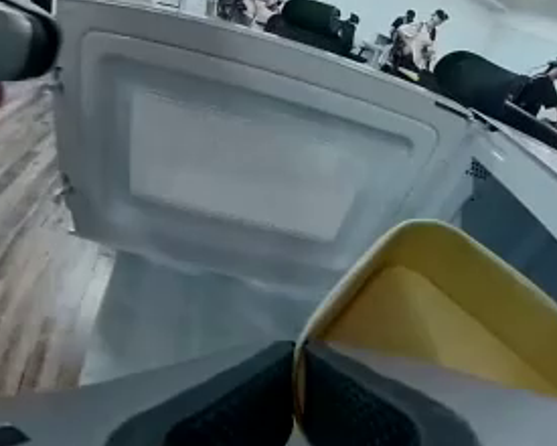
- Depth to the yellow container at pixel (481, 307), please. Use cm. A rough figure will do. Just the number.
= 14
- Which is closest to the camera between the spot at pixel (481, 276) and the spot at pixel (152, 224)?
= spot at pixel (481, 276)
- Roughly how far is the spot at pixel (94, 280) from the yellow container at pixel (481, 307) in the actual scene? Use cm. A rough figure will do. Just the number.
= 127
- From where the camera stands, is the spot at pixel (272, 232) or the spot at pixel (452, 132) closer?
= spot at pixel (452, 132)
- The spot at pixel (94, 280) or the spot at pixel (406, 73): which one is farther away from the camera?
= spot at pixel (406, 73)
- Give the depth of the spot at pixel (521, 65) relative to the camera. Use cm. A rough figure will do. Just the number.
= 416
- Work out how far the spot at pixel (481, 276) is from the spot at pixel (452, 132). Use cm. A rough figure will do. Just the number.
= 14
